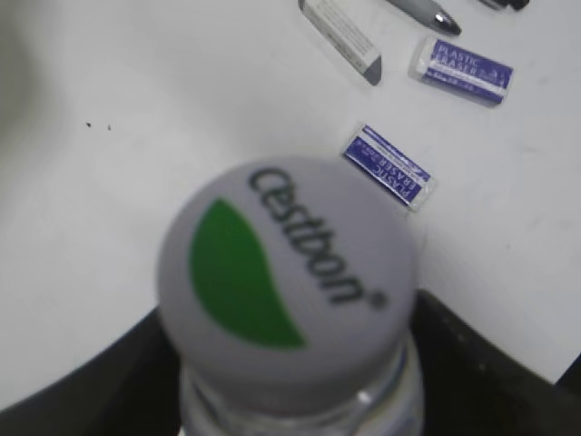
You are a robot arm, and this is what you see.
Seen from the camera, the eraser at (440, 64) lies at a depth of 23.6 cm.
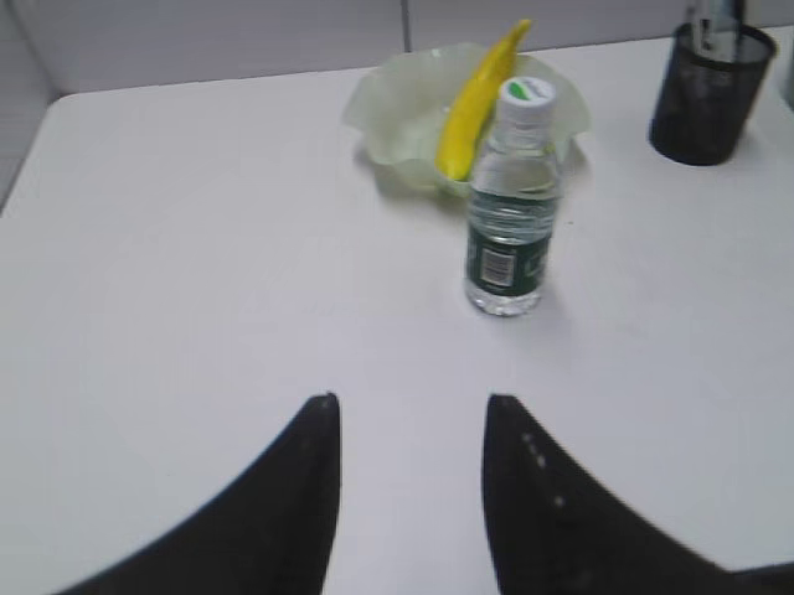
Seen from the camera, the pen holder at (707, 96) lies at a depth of 52.5 cm.
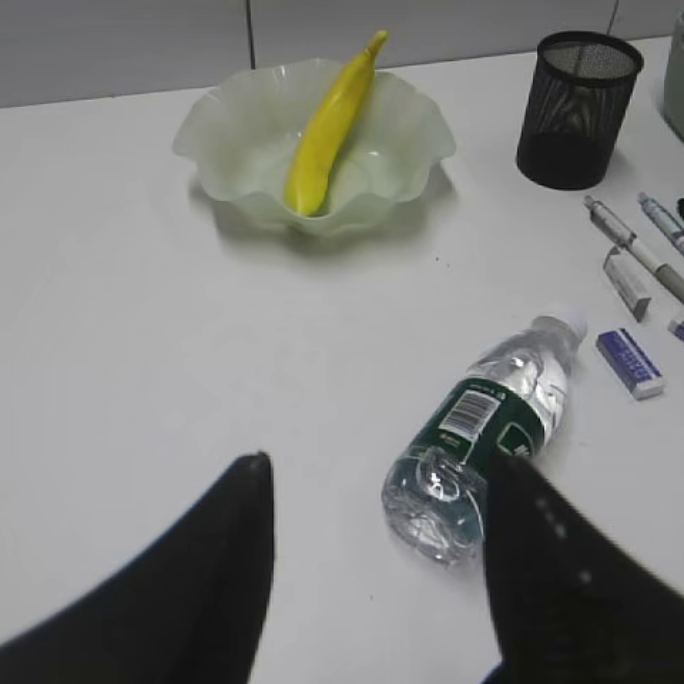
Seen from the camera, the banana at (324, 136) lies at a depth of 56.5 cm.
